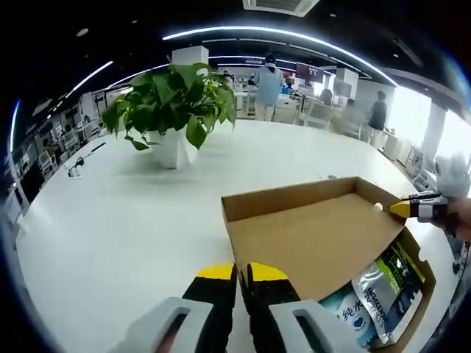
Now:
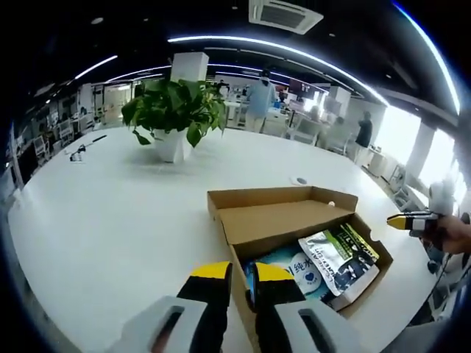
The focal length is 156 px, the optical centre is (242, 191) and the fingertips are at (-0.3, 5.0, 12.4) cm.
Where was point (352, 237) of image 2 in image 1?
[402, 258]
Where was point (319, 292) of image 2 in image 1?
[366, 337]
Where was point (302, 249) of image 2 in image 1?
[354, 290]
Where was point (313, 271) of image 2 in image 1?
[363, 315]
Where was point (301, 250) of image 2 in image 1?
[352, 291]
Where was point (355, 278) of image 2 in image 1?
[403, 313]
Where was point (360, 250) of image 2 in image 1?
[409, 274]
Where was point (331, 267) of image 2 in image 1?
[383, 308]
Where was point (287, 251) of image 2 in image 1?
[337, 295]
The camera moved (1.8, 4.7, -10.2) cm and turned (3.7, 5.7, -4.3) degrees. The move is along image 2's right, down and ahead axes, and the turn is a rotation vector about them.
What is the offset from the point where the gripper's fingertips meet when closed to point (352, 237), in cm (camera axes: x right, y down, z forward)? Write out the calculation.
Match in image 1: (402, 258)
Lens distortion: too large to triangulate
Depth by eye: about 25.2 cm
Right of the camera: about 22.7 cm
Down from the camera: about 9.5 cm
Offset = (right, down, depth) - fingertips = (22.7, 9.5, 25.2) - (-0.3, 5.0, 12.4) = (23.0, 4.5, 12.8) cm
Is that point where the fingertips would close? no
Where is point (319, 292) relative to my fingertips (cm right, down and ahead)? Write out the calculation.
Match in image 1: (366, 337)
Lens distortion: too large to triangulate
Depth by eye: about 18.1 cm
Right of the camera: about 11.9 cm
Down from the camera: about 15.6 cm
Offset = (right, down, depth) - fingertips = (11.9, 15.6, 18.1) - (-0.3, 5.0, 12.4) = (12.2, 10.6, 5.7) cm
Is that point where the fingertips would close? no
